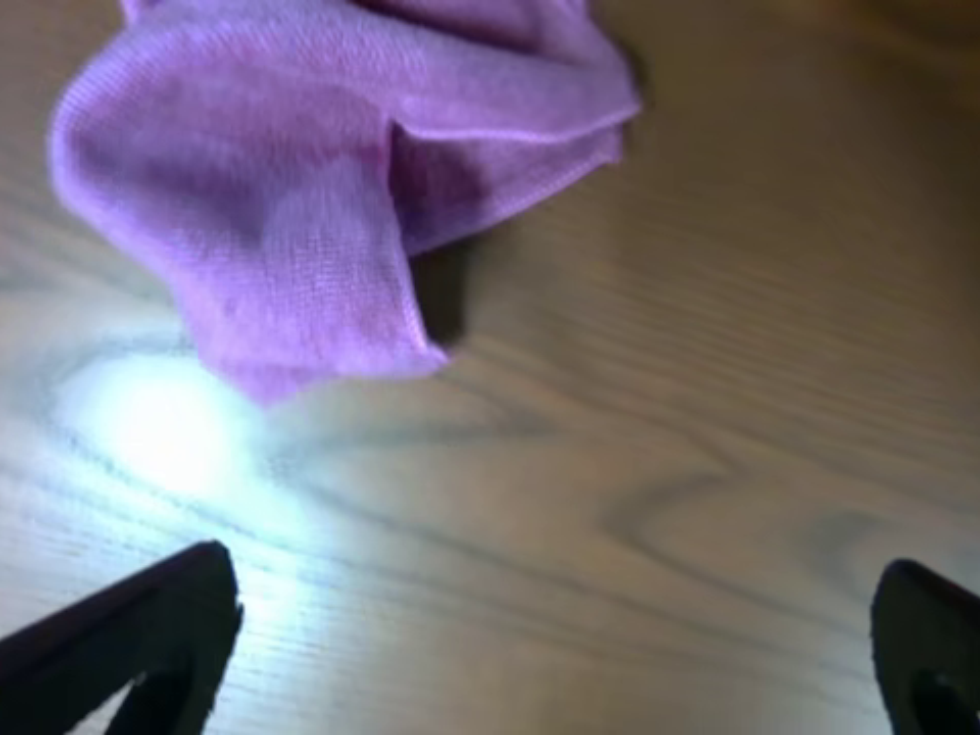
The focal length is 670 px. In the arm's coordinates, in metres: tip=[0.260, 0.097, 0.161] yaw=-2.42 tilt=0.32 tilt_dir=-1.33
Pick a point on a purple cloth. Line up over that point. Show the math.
Purple cloth: pixel (297, 139)
Where the gripper would land: (487, 387)
Gap right in the image ≈ -0.065 m
Gap up in the image ≈ 0.091 m
Image right, in the arm's axes = (cos(yaw), sin(yaw)) = (cos(-2.42), sin(-2.42)) = (-0.751, -0.661)
Image up, in the arm's axes = (-sin(yaw), cos(yaw)) = (0.661, -0.751)
Move = gap right × image right + gap up × image up = -0.065 × (-0.751, -0.661) + 0.091 × (0.661, -0.751) = (0.109, -0.025) m
Goal = tip + move = (0.260, 0.097) + (0.109, -0.025) = (0.369, 0.072) m
Distance to move = √(0.109² + (-0.025)²) = 0.112 m
Lined up before the move (within 0.02 m)? 0.112 ≥ 0.02, so no
